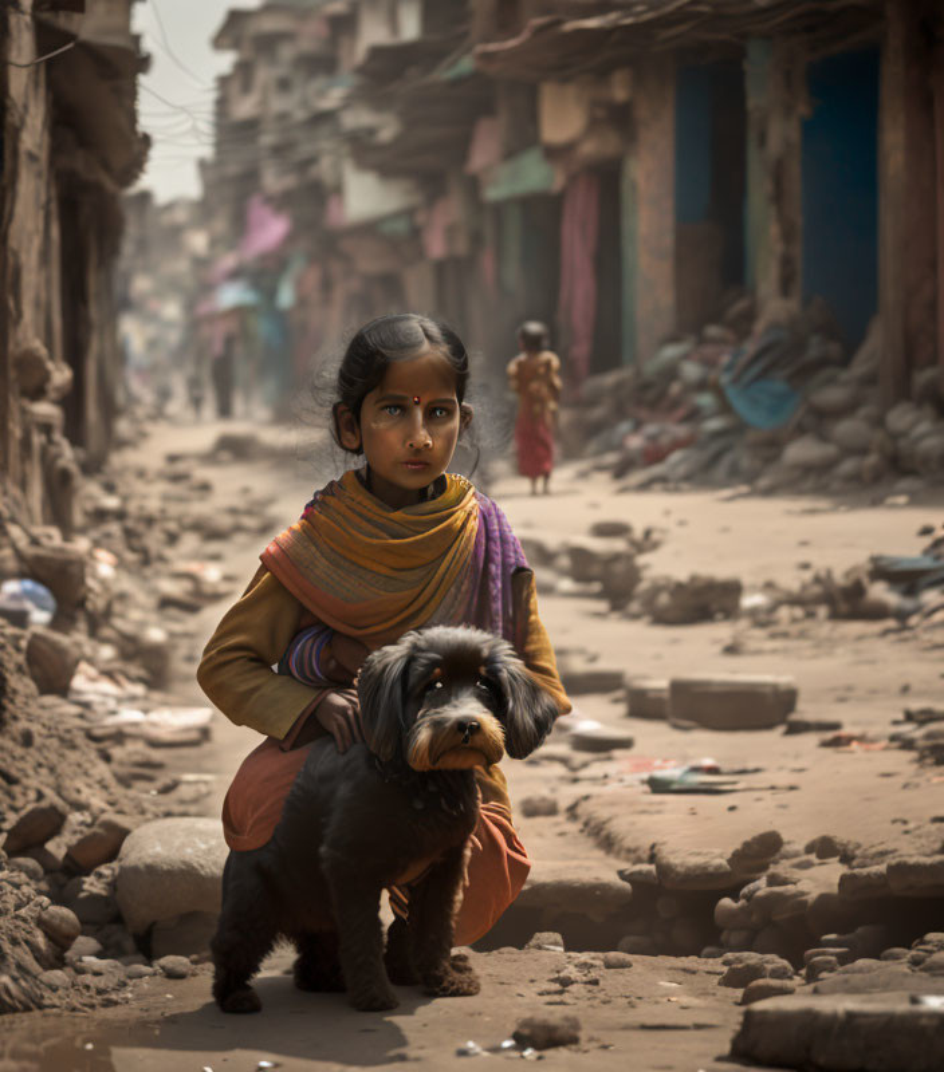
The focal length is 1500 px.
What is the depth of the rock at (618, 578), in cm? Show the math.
Opposite edges: (620, 553), (620, 610)
Real size ≈ 38.9 cm
Apparent size = 610 - 553 = 57 px
Depth = focal length · real size / apparent size = 1500 · 38.9 / 57 = 1023.7 cm
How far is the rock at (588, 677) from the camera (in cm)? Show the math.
Opposite edges: (559, 673), (625, 678)
Real size ≈ 35.2 cm
Apparent size = √((625 - 559)² + (678 - 673)²) = 66 px
Depth = focal length · real size / apparent size = 1500 · 35.2 / 66 = 800.0 cm
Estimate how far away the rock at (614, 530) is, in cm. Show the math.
Opposite edges: (589, 529), (633, 529)
Real size ≈ 34.3 cm
Apparent size = 633 - 589 = 44 px
Depth = focal length · real size / apparent size = 1500 · 34.3 / 44 = 1169.3 cm
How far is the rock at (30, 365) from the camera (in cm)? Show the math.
Opposite edges: (28, 340), (39, 399)
Real size ≈ 36.0 cm
Apparent size = √((39 - 28)² + (399 - 340)²) = 60 px
Depth = focal length · real size / apparent size = 1500 · 36.0 / 60 = 900.0 cm
